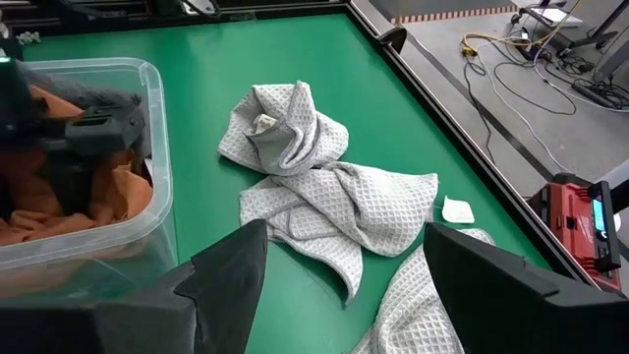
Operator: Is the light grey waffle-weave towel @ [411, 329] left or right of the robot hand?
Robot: Right
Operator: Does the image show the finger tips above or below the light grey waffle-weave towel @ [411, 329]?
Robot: Above
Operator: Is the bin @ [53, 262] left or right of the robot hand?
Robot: Left
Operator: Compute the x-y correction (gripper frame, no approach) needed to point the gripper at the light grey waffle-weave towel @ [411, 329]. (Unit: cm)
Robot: Right: 7.7 cm, down: 18.5 cm
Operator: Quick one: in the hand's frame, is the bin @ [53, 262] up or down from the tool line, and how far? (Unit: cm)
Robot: Down: 5.8 cm
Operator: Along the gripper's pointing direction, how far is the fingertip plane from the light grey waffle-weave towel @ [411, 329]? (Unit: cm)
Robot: 13.7 cm
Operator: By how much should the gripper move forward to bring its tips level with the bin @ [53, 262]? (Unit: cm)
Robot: 6.4 cm
